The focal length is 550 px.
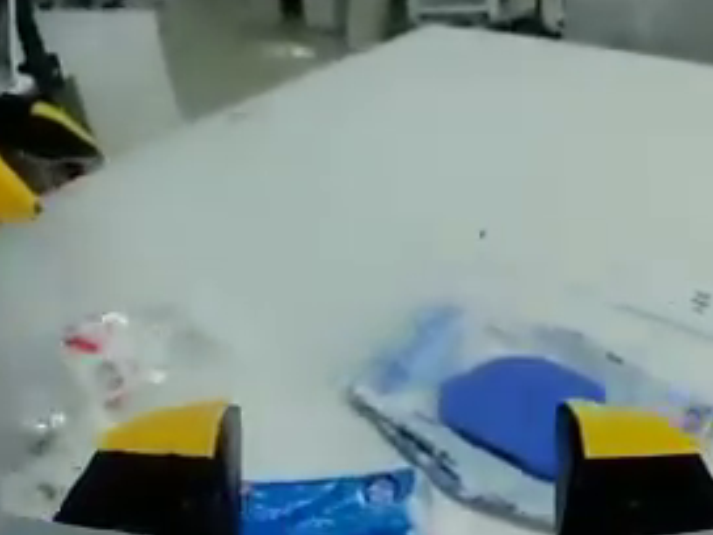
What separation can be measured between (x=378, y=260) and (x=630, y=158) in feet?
0.999

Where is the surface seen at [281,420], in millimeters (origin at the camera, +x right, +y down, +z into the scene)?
(-48, 101, 350)

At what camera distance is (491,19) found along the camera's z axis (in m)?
2.590

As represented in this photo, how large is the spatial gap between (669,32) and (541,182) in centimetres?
66.4

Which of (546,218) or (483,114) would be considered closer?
(546,218)

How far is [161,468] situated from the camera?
0.084 meters

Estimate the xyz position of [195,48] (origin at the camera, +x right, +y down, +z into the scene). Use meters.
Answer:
(-1.389, -1.800, 4.289)

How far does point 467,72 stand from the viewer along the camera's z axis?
82.8 centimetres

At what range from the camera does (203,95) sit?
132.87 inches

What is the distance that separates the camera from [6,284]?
508 mm

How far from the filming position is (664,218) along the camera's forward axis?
44.6 cm

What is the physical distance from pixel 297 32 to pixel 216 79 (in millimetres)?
1078

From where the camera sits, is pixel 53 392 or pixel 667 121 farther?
pixel 667 121

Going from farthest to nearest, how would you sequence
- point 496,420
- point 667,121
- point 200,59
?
point 200,59
point 667,121
point 496,420

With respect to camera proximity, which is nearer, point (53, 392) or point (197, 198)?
point (53, 392)

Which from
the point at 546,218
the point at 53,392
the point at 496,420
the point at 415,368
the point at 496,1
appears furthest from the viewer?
the point at 496,1

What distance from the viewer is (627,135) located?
58.2 centimetres

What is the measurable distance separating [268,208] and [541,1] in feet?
11.414

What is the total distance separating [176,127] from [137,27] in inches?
17.55

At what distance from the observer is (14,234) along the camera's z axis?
0.594 metres

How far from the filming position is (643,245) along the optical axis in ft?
1.400

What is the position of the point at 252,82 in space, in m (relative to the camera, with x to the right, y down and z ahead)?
(-0.693, -1.199, 3.468)

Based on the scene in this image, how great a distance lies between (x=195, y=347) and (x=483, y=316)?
8.48 inches
